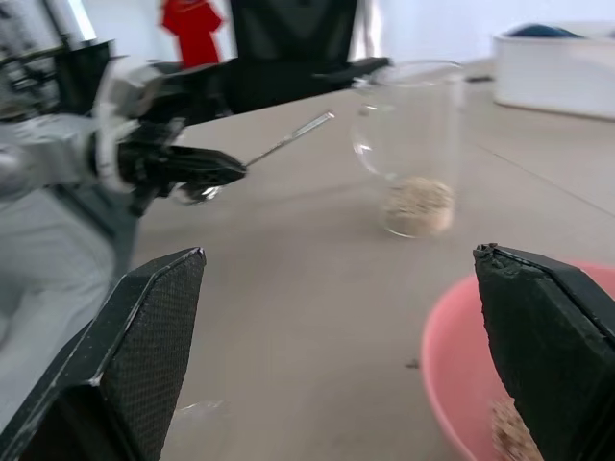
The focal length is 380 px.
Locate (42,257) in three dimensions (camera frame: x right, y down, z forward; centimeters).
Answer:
(-57.7, 6.4, 83.2)

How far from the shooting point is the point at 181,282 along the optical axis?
82 mm

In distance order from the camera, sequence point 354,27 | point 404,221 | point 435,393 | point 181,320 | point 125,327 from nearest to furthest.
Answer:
point 125,327 < point 181,320 < point 435,393 < point 404,221 < point 354,27

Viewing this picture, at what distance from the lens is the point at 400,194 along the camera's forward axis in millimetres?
303

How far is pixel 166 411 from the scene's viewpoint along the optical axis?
0.236 feet

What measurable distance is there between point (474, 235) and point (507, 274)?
226 millimetres

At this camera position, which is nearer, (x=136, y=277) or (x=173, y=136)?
(x=136, y=277)

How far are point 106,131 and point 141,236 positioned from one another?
0.101 meters

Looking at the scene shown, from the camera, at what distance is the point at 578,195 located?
0.312 metres

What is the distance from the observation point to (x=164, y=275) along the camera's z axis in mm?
76

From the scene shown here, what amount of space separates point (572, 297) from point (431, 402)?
3.02 inches

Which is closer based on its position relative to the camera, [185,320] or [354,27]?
[185,320]

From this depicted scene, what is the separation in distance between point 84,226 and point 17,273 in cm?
16.4

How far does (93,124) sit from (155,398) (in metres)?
0.334

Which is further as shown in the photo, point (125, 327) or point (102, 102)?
point (102, 102)

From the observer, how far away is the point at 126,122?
0.332 m

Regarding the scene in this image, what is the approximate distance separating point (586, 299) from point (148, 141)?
322mm

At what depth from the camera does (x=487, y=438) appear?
145mm

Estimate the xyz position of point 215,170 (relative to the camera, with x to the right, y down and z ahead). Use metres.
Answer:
(-0.075, -0.051, 0.327)

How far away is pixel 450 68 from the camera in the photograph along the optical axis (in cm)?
25.6

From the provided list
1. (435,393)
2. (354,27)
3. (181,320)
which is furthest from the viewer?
(354,27)

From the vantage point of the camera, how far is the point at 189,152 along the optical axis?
327 millimetres

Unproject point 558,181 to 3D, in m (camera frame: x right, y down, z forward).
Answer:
(0.227, -0.042, 0.334)
